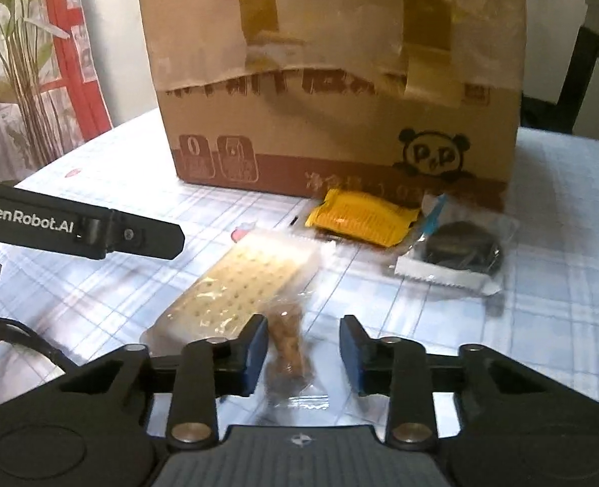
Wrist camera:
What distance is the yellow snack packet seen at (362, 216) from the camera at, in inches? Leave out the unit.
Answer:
9.4
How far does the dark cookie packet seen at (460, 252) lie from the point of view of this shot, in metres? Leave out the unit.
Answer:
0.189
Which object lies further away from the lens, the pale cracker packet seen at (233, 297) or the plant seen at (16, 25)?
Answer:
plant
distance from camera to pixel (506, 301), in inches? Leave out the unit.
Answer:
7.1
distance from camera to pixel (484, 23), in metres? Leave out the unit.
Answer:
0.164
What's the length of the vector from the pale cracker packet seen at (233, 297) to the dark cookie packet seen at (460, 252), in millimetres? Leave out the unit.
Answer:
122
